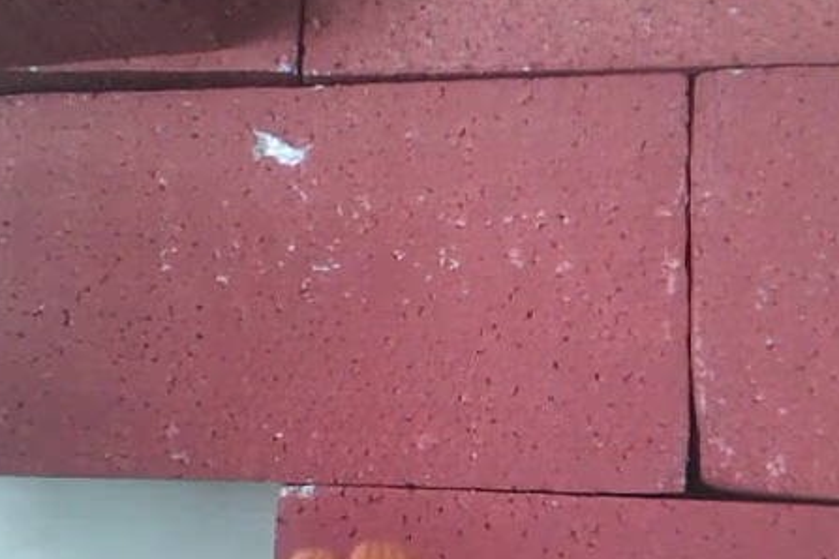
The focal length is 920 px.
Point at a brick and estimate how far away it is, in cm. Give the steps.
Pixel: (824, 167)
Edge pixels: (826, 70), (826, 496)
Span in the image = 496 - 70 = 426 px
Real span ~ 11.4 cm
Distance from the camera = focal length * real span / span in the image = 920 * 11.4 / 426 = 24.6 cm
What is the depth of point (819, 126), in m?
0.252
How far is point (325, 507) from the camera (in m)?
0.261
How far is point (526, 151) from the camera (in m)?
0.264
